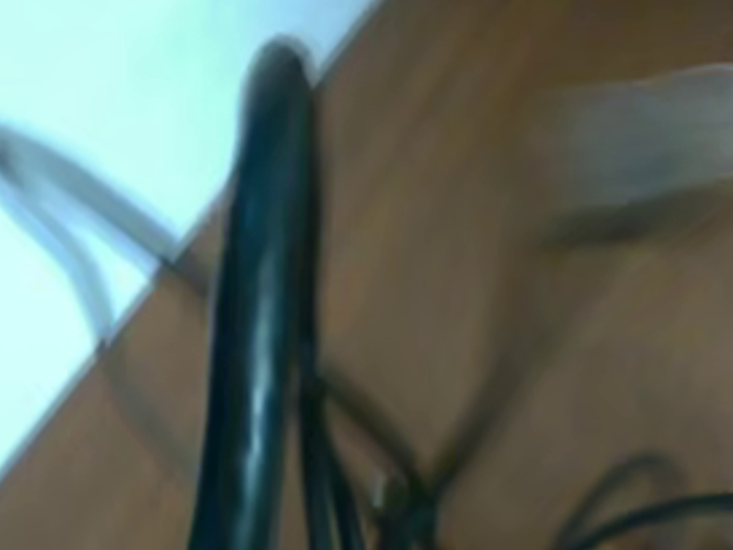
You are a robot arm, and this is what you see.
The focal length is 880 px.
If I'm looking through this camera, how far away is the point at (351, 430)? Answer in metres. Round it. 0.50 m
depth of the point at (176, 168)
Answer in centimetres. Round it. 60 cm
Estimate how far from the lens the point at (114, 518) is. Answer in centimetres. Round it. 49 cm
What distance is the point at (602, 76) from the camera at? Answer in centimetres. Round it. 62 cm
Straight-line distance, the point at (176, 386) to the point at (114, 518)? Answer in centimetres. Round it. 9 cm
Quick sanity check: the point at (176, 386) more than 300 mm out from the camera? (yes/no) Yes
